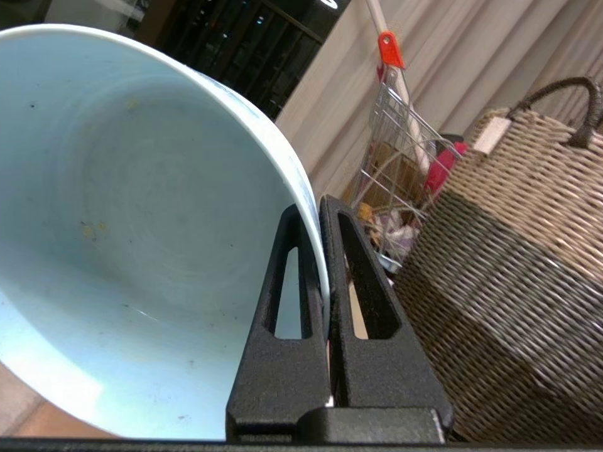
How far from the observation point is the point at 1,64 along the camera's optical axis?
4.15 inches

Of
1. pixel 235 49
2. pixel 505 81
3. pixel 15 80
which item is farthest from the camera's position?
pixel 235 49

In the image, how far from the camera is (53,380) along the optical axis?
5.91 inches

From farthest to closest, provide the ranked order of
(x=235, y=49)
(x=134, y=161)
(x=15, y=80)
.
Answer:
(x=235, y=49)
(x=134, y=161)
(x=15, y=80)

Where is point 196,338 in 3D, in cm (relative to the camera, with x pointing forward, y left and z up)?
(18.4, 4.9, -5.2)

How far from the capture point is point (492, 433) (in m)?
0.53

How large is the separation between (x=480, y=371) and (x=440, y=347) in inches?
2.26

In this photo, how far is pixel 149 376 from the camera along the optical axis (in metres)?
0.17

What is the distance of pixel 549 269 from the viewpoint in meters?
0.51

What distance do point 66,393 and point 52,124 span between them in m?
0.10

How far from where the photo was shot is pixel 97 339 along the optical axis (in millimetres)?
167

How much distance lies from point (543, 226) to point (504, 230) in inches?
1.77

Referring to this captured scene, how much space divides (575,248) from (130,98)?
0.54 meters

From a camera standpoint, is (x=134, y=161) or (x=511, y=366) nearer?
(x=134, y=161)

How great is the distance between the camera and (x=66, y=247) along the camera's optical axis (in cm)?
16.5

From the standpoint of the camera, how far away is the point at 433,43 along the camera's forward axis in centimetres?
129.7

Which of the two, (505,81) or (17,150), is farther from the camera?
(505,81)

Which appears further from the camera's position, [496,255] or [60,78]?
[496,255]

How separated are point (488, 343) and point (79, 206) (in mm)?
533

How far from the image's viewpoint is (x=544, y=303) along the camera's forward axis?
51.4 cm

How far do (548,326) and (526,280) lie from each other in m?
0.06

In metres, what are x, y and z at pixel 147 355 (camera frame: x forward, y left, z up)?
(0.173, 0.067, -0.057)

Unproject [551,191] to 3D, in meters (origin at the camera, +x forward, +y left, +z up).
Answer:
(0.531, -0.321, 0.044)
